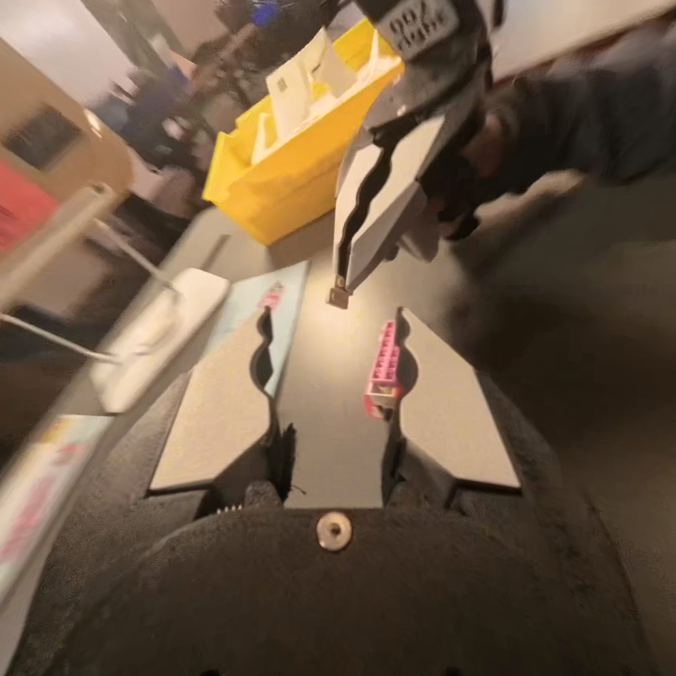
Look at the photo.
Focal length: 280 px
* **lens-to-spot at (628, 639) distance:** 4.2 centimetres
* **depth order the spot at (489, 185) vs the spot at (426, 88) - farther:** The spot at (489, 185)
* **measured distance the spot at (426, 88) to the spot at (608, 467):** 22.5 centimetres
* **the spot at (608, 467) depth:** 14.0 centimetres
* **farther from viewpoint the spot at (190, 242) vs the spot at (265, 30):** The spot at (265, 30)
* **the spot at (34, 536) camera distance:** 29.6 centimetres
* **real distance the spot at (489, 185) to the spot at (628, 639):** 23.8 centimetres
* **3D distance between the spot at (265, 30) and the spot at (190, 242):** 298.7 centimetres
